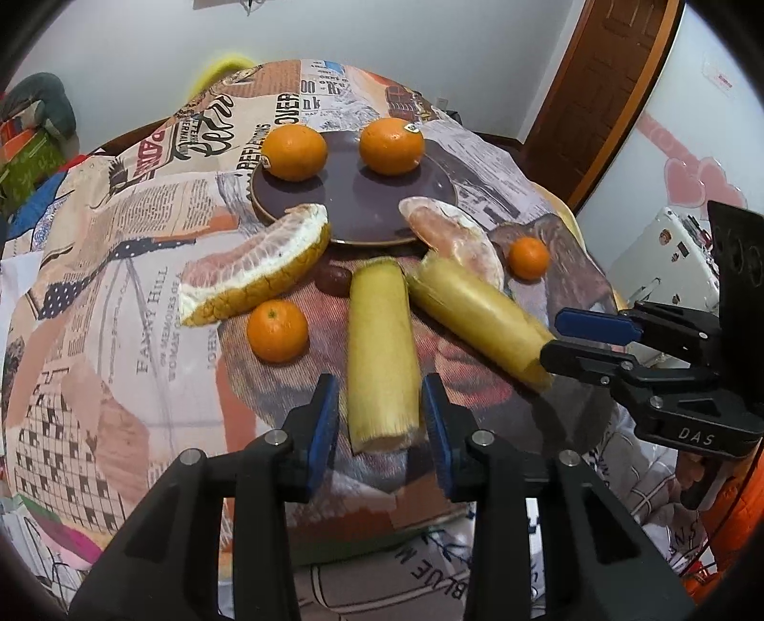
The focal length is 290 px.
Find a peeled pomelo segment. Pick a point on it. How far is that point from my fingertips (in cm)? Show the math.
Where the fingertips would meet: at (382, 384), depth ≈ 13.1 cm
Peeled pomelo segment: at (454, 234), depth ≈ 20.8 cm
Forward = object depth − fingertip depth = 20.8 − 13.1 = 7.7 cm
Right of the fingertips ≈ 5.3 cm
Down from the fingertips ≈ -8.9 cm
Distance = √(forward² + right² + down²) = √(7.7² + 5.3² + (-8.9)²) = 12.9 cm
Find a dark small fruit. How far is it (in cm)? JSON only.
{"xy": [334, 280], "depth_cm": 18.4}
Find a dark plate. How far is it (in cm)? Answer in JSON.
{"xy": [354, 210], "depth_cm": 24.4}
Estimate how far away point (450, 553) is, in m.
0.117
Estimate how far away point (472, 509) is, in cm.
13.6
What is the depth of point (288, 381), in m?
0.147
